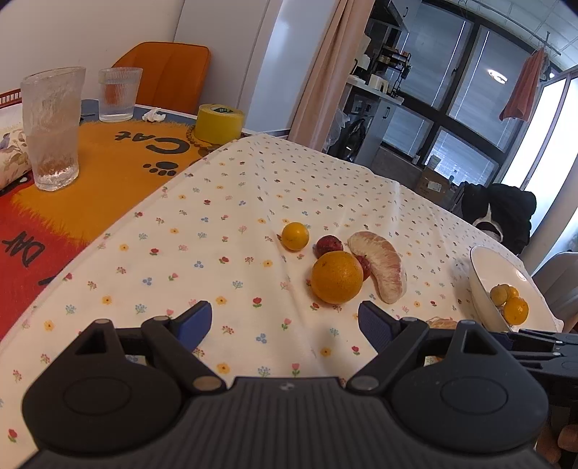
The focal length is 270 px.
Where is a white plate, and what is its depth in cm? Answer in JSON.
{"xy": [490, 269], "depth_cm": 31.8}
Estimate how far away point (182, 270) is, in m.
0.19
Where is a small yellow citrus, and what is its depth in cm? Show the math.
Position in the image: (296, 235)
Edges: (281, 236), (309, 236)
Size in the image = 309 − 281 = 28 px
Real size ≈ 2.5 cm
Depth = focal length × real size / size in the image = 270 × 2.5 / 28 = 24.1 cm
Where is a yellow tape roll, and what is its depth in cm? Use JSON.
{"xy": [219, 124], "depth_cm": 38.2}
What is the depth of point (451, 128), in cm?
215.3
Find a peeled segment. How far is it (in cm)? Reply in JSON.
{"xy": [384, 259], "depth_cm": 25.5}
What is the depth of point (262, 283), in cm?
19.7
